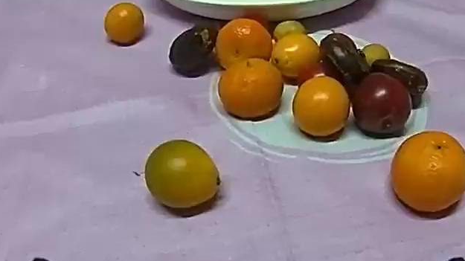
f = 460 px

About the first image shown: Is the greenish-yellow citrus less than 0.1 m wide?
yep
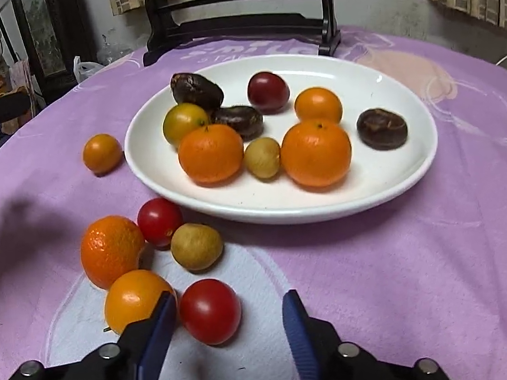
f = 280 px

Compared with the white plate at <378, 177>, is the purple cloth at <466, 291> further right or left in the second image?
right
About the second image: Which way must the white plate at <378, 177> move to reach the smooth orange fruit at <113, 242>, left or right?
left
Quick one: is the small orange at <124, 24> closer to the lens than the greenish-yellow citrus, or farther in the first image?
farther
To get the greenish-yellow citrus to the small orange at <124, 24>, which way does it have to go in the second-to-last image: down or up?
up
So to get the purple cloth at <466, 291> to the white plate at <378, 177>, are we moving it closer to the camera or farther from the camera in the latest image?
farther
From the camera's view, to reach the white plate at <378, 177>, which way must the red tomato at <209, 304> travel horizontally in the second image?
right
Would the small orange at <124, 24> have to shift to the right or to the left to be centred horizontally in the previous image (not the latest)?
right
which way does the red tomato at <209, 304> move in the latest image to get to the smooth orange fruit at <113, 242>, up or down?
up
